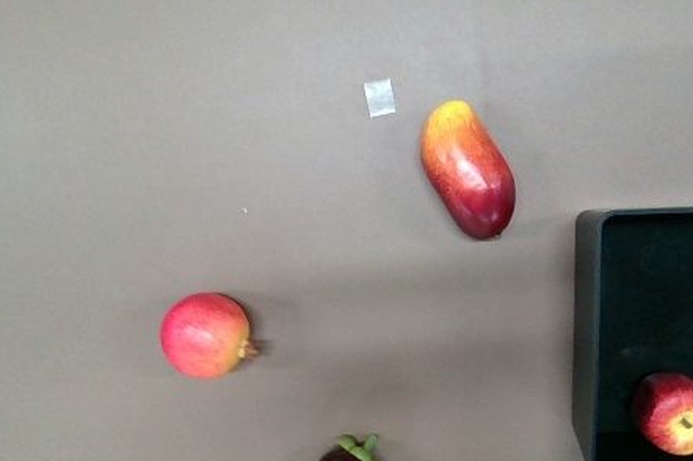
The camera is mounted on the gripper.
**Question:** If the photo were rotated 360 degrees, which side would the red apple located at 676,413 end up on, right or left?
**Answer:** right

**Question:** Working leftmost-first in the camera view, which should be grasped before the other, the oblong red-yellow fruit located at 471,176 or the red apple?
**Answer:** the oblong red-yellow fruit

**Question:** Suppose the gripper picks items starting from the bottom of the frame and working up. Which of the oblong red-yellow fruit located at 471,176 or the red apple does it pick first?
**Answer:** the red apple

